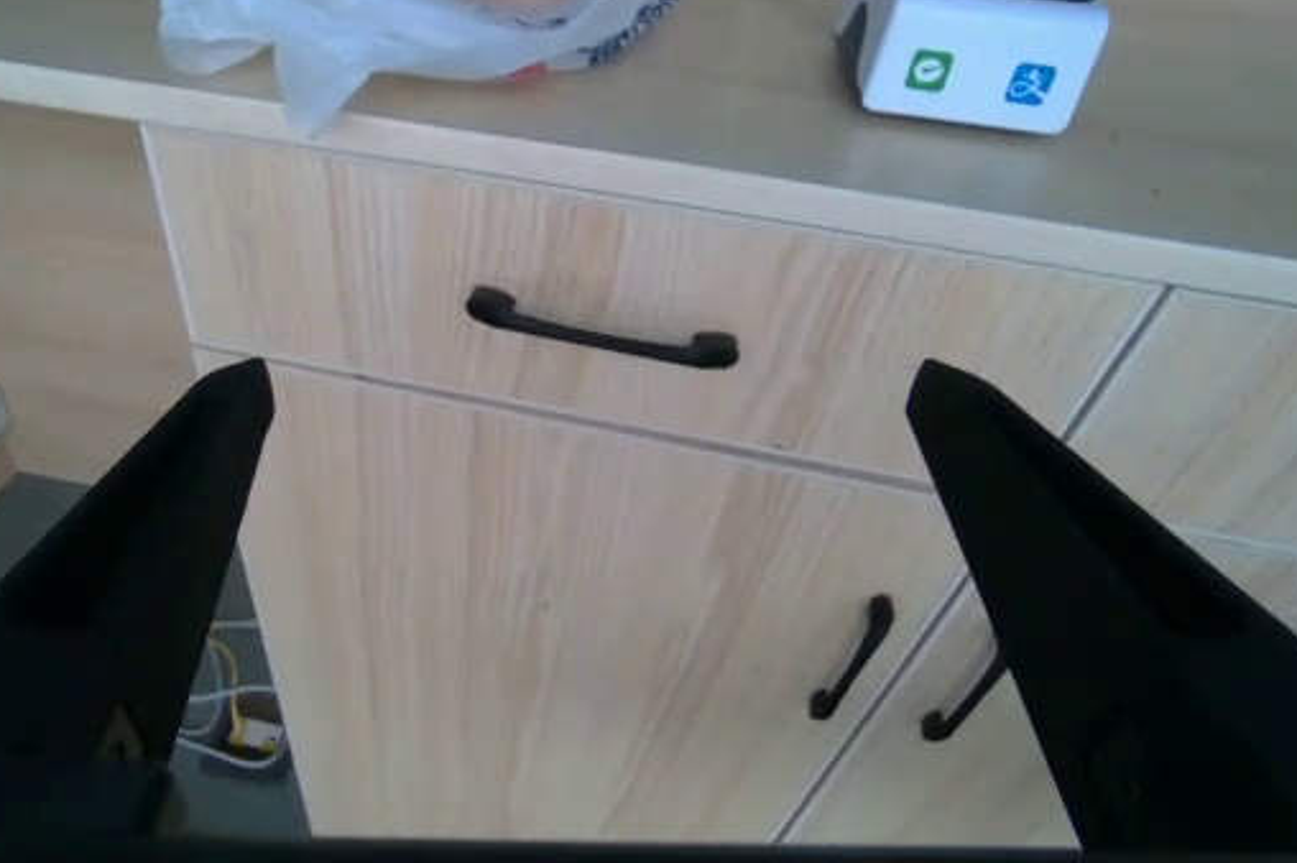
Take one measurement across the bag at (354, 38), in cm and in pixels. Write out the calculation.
Real size: about 23.7 cm
Edges: (162, 38), (637, 38)
Size in the image = 637 - 162 = 475 px
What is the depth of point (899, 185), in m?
0.37
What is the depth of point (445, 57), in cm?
34.7
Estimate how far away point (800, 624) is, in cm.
55.0
